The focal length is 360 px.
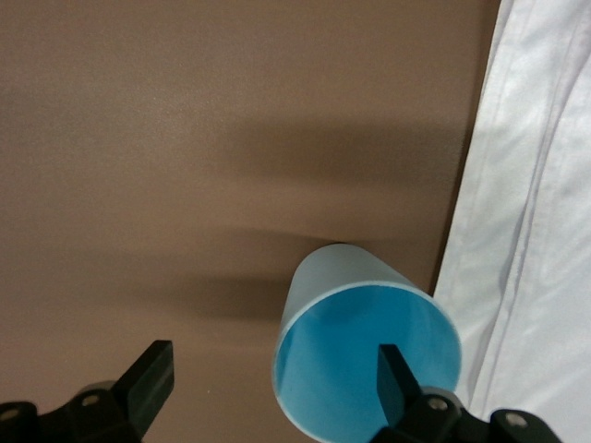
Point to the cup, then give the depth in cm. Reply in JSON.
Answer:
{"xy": [365, 355], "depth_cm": 19.8}

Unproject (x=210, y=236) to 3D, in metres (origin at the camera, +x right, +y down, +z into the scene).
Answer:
(-0.052, 0.007, 0.210)

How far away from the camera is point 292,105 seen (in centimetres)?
19.4

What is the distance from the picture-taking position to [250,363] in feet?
0.76

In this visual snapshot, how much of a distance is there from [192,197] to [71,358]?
0.13 metres

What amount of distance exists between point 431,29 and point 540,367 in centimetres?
22.7

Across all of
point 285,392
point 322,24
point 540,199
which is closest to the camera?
point 285,392

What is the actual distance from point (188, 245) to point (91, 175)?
65 mm

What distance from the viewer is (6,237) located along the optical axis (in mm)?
204

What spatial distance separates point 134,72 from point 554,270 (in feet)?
0.89

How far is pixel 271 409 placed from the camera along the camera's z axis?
24.0 cm

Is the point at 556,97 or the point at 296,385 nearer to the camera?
the point at 296,385

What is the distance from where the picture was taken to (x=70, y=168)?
0.20m

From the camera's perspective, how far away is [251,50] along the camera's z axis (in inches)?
7.34

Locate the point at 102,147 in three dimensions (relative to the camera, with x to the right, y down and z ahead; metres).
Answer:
(-0.107, -0.043, 0.195)

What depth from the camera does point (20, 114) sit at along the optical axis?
189 mm

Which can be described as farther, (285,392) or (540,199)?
(540,199)

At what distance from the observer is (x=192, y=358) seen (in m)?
0.23
